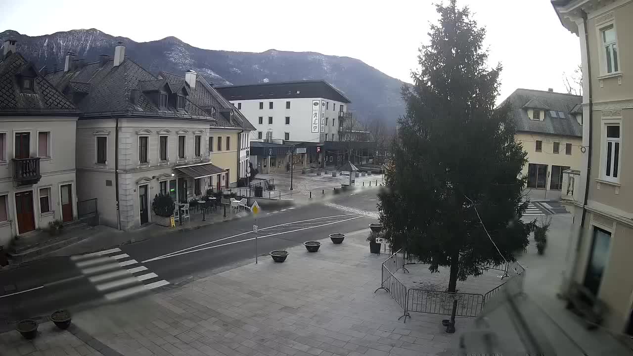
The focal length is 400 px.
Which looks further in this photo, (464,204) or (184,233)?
(184,233)

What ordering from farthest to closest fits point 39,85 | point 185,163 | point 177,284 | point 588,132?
point 185,163 > point 39,85 > point 177,284 > point 588,132

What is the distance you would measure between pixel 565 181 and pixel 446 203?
4754mm

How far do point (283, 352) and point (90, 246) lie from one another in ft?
48.9

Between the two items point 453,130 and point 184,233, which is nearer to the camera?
point 453,130

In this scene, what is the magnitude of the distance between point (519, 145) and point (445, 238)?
358 cm

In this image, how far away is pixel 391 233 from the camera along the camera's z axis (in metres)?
12.7

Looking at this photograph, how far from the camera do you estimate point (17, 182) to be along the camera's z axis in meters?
19.6

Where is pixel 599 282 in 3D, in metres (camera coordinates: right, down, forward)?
(5.38, 1.99, 7.63)

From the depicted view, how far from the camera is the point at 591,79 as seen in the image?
35.2 ft

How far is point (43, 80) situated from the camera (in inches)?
867

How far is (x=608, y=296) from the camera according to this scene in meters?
7.20

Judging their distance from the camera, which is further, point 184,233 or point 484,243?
point 184,233

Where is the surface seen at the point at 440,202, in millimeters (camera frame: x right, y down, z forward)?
(3583, 722, 11594)

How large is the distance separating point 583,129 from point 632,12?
3832mm

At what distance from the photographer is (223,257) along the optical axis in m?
19.7

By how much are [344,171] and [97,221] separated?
40407 mm

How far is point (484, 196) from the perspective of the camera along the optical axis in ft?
36.7

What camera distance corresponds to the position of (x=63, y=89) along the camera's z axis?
2584cm

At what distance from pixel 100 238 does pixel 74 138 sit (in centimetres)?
607

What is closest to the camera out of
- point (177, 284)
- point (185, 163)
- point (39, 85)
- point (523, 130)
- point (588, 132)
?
point (588, 132)

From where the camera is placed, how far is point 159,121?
26.4 metres

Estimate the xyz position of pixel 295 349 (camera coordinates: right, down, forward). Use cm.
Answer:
(-54, 441, 1030)
